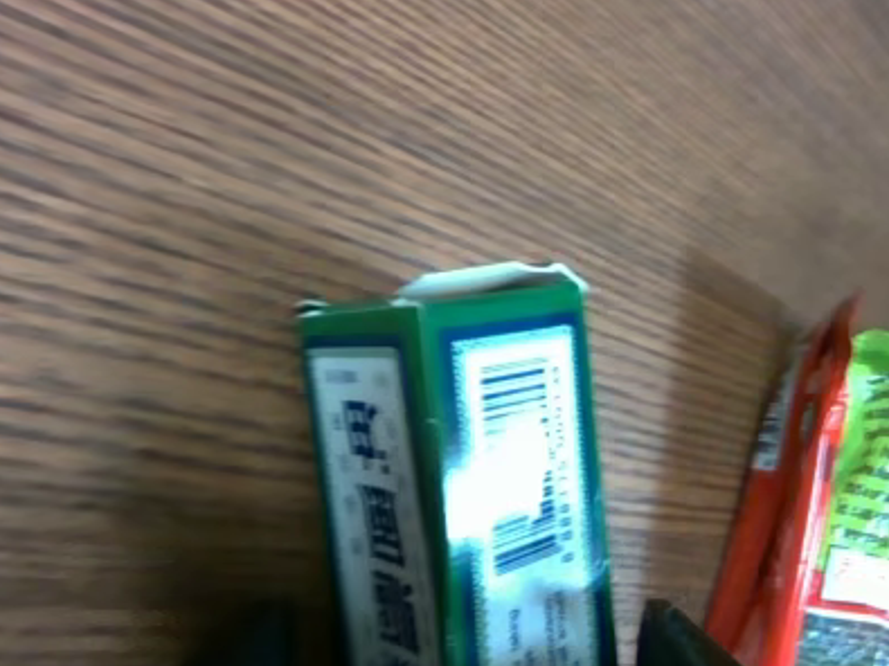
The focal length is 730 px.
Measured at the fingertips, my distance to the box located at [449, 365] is 4 cm.
